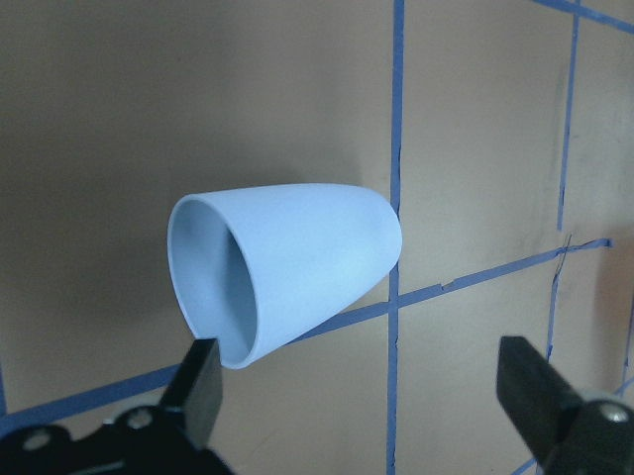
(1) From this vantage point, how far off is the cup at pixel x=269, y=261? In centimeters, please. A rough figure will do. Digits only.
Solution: 18
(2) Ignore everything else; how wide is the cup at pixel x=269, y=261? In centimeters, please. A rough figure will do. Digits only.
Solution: 7
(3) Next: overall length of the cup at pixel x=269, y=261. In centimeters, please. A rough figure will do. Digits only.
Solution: 11
